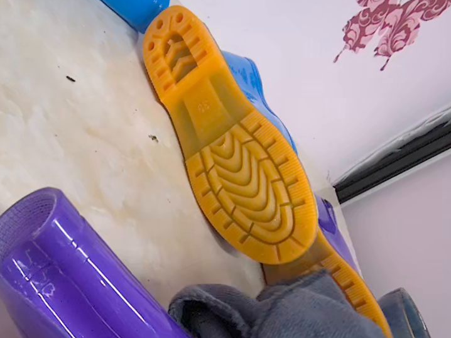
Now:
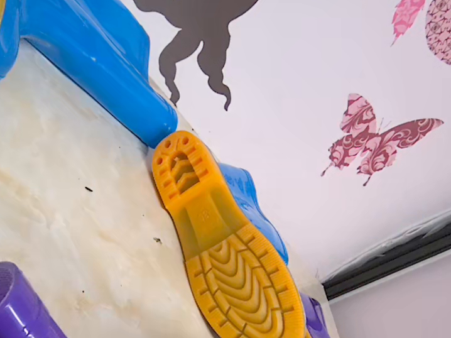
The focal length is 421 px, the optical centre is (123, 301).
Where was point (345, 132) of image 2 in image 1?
[362, 5]
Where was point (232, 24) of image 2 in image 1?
out of view
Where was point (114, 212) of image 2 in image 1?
[101, 106]
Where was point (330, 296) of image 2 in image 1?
[342, 198]
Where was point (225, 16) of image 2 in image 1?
out of view
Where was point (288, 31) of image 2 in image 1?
out of view
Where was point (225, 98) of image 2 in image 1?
out of view
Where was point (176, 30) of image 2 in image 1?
out of view
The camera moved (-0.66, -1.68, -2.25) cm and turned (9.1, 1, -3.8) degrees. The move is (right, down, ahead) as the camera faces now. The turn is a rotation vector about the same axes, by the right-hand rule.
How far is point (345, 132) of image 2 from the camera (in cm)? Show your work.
Match in image 1: (362, 5)
Lens distortion: small, but non-square pixels can throw off triangulation
Depth ≈ 70.8 cm
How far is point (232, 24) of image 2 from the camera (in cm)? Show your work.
Match in image 1: out of view, so can't triangulate
Depth ≈ 58.4 cm
